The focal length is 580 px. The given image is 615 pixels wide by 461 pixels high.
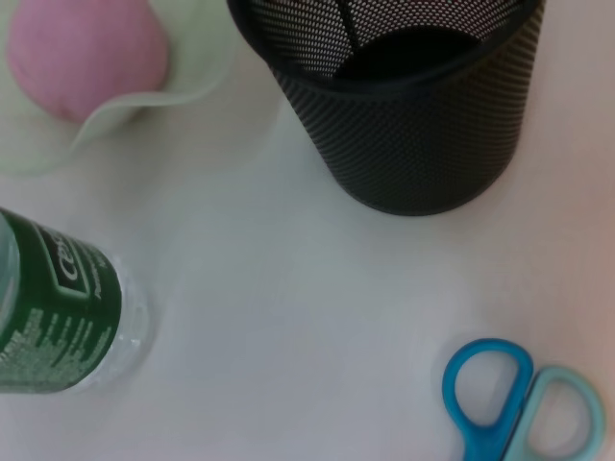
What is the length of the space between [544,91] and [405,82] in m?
0.121

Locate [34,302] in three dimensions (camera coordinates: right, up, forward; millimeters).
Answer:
(-82, -21, 173)

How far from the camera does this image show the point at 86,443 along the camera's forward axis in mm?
236

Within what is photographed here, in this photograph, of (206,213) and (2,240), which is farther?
(206,213)

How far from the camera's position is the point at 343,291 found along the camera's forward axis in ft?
0.743

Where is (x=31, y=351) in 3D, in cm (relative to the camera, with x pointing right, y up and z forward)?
(-8.5, -3.6, 17.8)

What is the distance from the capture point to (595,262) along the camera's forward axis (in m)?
0.207

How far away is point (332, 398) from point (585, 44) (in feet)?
0.552

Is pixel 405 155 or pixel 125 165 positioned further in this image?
pixel 125 165

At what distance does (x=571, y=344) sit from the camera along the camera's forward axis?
0.662 ft

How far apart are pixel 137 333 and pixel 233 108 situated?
106 millimetres

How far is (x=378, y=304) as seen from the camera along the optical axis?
222 mm

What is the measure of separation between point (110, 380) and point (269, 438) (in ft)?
0.238

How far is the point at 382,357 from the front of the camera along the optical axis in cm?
21.6

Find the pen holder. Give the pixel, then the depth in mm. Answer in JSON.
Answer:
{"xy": [413, 107], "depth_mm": 142}

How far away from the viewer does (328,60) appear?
0.752 feet

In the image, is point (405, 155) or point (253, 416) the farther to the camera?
point (253, 416)

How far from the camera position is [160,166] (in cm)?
26.3
